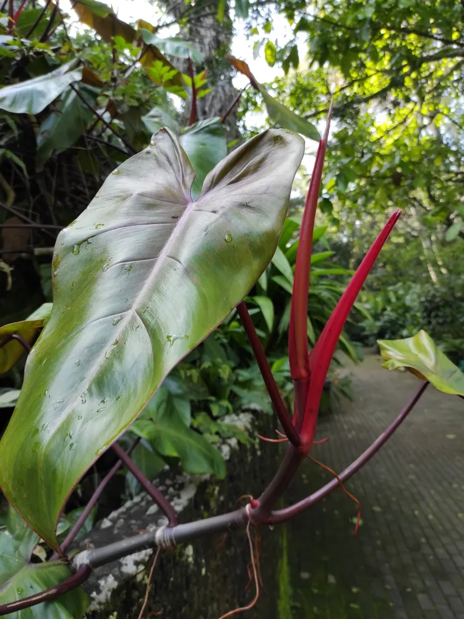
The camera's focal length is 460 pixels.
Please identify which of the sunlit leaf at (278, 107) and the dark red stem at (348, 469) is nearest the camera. the dark red stem
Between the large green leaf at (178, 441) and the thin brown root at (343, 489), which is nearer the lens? the thin brown root
